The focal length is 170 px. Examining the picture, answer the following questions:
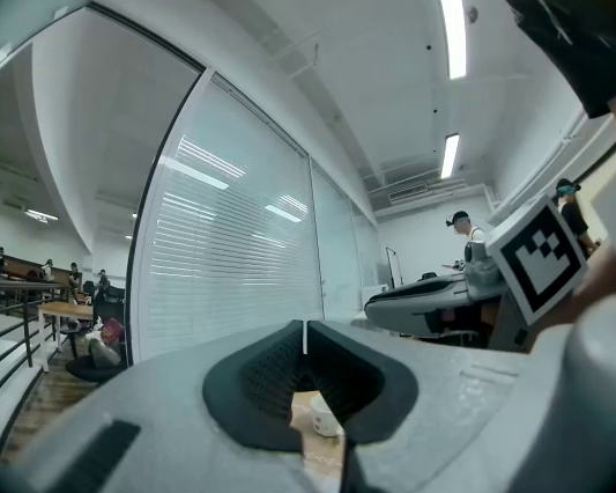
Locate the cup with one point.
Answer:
[321, 416]

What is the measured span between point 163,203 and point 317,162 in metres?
1.529

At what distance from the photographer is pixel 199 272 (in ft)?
1.915

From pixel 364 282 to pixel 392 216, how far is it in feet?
8.333

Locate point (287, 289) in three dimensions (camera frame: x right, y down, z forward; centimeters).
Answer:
(-11.8, 24.8, 97.9)

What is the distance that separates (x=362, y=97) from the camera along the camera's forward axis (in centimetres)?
181.7

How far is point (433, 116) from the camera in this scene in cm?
198.3

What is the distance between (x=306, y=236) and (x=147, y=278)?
39.41 inches

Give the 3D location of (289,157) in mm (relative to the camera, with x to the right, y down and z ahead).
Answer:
(-147, -708, 1292)

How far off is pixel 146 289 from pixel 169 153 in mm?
503

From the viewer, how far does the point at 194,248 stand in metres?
0.583

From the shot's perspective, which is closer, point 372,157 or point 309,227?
point 309,227

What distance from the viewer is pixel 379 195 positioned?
3.970 metres

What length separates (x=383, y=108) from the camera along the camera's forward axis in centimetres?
196.2

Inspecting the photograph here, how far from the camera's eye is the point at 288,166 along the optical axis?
4.125ft

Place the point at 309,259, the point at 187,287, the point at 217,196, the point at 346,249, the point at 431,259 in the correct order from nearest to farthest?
1. the point at 187,287
2. the point at 217,196
3. the point at 309,259
4. the point at 346,249
5. the point at 431,259

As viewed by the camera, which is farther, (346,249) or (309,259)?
(346,249)

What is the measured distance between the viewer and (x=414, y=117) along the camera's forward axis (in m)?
2.065
